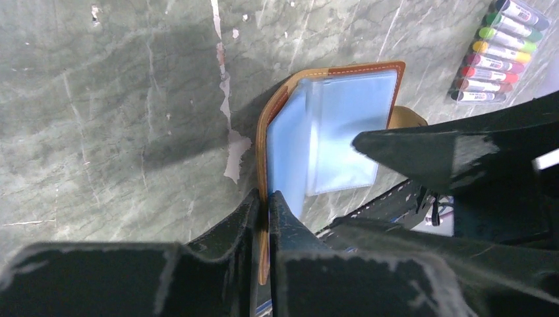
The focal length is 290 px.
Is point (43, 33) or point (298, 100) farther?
point (298, 100)

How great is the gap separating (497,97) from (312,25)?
0.321 m

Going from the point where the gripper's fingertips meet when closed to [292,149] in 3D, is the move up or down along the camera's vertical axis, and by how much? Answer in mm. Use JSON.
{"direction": "up", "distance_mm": 24}

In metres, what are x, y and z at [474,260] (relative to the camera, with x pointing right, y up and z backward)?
(0.073, -0.038, -0.106)

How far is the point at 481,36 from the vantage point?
270 millimetres

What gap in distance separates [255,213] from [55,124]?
9.0cm

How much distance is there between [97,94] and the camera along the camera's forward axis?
0.118m

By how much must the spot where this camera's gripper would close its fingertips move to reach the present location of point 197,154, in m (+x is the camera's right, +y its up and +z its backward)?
(-0.040, 0.021, -0.012)

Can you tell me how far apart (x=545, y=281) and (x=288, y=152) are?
0.112 m

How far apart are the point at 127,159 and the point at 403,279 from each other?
14.0 cm

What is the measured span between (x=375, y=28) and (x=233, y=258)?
187 mm

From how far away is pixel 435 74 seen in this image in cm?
26.9

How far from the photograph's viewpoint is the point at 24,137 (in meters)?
0.111

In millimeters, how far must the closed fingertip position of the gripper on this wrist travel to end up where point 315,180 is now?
75

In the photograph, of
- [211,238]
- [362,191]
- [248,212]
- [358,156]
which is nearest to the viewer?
[211,238]

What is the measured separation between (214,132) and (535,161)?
17.1cm

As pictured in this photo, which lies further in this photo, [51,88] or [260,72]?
[260,72]

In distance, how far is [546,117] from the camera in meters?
0.128

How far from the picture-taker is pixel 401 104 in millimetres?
259

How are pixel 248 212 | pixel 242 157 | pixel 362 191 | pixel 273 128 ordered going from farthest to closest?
1. pixel 362 191
2. pixel 242 157
3. pixel 273 128
4. pixel 248 212

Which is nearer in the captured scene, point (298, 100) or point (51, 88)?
point (51, 88)

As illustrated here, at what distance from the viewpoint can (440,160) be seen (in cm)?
15.9

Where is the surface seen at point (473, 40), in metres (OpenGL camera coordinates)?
(0.192, 0.118, -0.277)

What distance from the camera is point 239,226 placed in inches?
3.69

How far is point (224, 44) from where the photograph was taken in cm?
13.9

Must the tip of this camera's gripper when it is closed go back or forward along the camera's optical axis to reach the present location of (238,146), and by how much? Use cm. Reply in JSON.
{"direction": "forward", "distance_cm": 2.6}

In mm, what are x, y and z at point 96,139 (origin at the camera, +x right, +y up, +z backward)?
(-82, 9, -127)
